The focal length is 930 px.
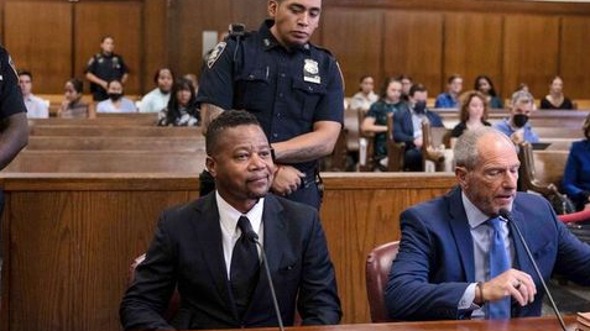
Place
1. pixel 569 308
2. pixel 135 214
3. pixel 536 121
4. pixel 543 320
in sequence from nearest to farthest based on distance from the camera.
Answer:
pixel 543 320 → pixel 135 214 → pixel 569 308 → pixel 536 121

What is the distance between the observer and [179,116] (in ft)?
30.0

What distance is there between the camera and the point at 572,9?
15277mm

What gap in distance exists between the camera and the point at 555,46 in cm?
1543

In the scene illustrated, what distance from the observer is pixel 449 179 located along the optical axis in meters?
4.44

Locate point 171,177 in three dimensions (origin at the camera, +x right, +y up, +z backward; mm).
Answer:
(-541, -51, -4056)

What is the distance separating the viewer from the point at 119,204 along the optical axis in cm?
402

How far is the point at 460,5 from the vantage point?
1481 cm

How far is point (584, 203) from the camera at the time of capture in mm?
6382

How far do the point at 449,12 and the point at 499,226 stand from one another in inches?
492

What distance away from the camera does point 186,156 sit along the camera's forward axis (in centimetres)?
563

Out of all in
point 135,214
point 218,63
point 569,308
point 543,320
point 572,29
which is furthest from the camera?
point 572,29

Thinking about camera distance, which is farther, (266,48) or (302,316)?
(266,48)

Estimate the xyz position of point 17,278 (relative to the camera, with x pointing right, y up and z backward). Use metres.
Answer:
(-1.19, -0.49, -3.96)

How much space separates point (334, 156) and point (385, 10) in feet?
16.2

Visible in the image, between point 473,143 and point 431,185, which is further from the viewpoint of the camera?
point 431,185

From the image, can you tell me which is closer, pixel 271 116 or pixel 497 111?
pixel 271 116

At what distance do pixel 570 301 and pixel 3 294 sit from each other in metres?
3.45

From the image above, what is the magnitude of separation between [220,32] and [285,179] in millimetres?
10580

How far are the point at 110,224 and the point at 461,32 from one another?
11688 mm

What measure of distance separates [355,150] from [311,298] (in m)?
8.55

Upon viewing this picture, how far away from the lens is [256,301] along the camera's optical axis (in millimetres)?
2556

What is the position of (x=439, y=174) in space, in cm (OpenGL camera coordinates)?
(69, -4, -447)
